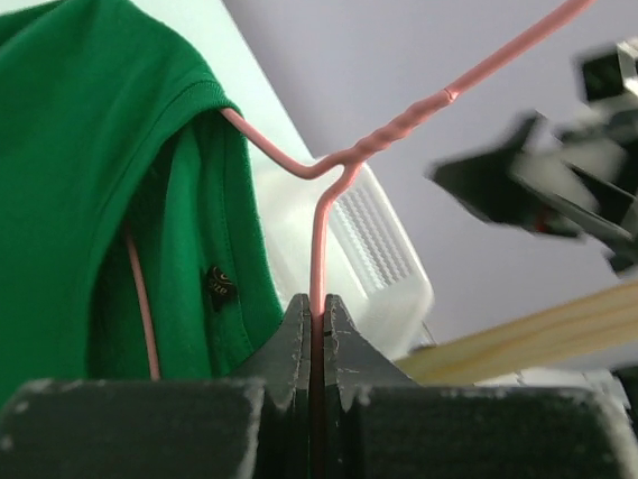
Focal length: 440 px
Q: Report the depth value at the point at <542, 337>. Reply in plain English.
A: It's about 0.201 m away.
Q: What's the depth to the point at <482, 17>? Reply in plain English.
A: Estimated at 0.684 m.
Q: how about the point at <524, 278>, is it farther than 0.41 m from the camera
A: Yep
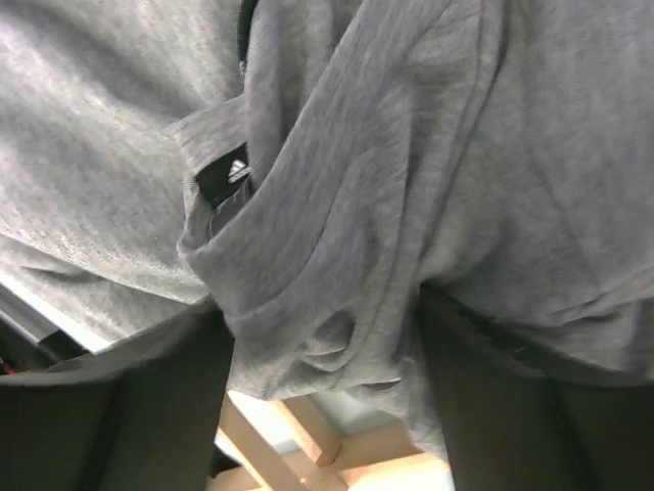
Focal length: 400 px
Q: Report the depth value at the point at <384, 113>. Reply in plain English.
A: It's about 0.093 m away.
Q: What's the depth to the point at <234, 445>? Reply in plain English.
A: Estimated at 0.179 m.
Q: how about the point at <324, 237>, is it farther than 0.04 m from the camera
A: Yep
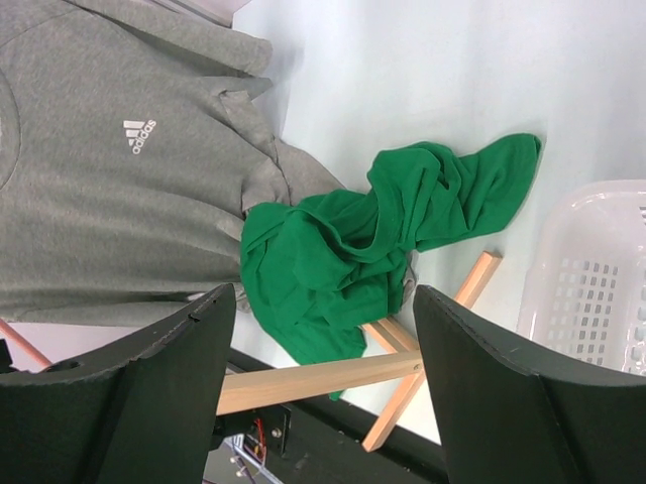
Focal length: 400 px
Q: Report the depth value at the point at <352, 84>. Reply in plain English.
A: It's about 0.572 m away.
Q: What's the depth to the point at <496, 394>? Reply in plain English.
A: Estimated at 0.077 m.
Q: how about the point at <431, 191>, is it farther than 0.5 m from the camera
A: Nope
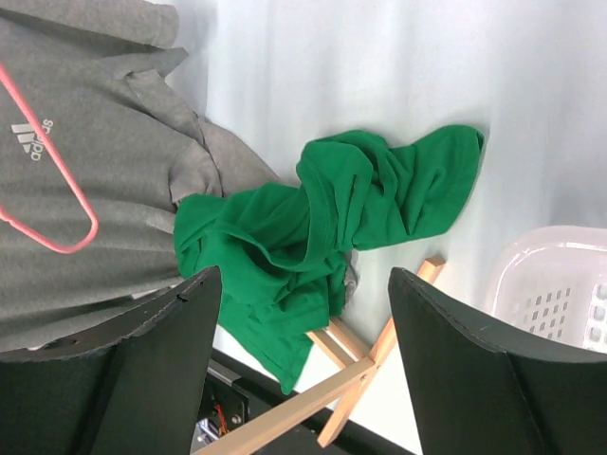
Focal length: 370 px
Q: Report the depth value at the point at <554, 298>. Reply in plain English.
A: It's about 0.247 m away.
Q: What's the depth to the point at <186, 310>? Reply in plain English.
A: Estimated at 0.107 m.
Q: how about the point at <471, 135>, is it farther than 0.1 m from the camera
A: Yep
